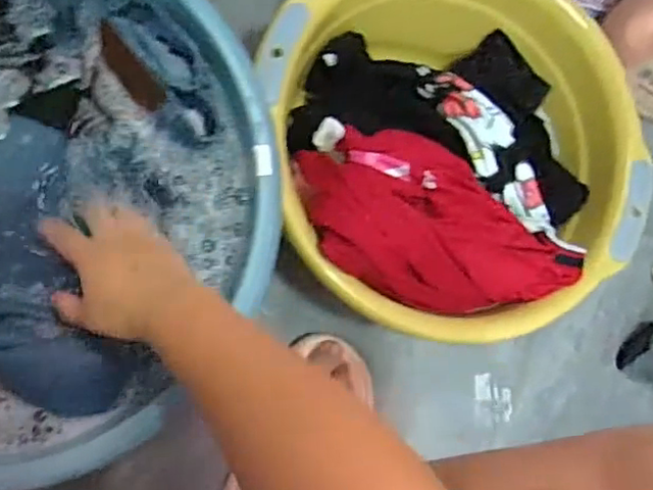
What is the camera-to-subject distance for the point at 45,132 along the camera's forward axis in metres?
0.505

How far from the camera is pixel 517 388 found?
798 millimetres

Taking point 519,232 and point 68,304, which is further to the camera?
point 519,232

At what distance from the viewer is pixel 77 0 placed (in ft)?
1.724

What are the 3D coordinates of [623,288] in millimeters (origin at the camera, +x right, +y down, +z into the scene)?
(350, 57, 854)

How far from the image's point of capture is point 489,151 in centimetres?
66.5

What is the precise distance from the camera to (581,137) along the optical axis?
72.6cm

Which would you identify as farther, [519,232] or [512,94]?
[512,94]

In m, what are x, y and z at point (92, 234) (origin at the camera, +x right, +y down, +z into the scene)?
(-0.186, -0.008, 0.484)

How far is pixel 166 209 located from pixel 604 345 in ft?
1.868

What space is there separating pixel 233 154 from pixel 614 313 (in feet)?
1.742

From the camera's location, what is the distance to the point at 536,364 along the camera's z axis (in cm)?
80.5

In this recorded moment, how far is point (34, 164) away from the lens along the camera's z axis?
49.8 cm

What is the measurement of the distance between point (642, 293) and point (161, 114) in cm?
63.4

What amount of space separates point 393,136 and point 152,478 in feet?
1.345

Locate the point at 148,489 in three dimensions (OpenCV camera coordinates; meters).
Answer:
(-0.185, 0.253, 0.626)

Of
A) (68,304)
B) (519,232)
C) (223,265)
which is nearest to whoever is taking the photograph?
(68,304)

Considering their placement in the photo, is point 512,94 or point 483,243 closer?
point 483,243

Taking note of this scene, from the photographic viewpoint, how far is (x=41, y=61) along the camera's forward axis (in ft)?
1.669

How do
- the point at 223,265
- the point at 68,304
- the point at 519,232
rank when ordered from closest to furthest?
the point at 68,304 < the point at 223,265 < the point at 519,232

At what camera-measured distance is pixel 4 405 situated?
0.455m

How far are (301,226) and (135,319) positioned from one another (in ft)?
0.639

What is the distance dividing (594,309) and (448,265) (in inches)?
13.12
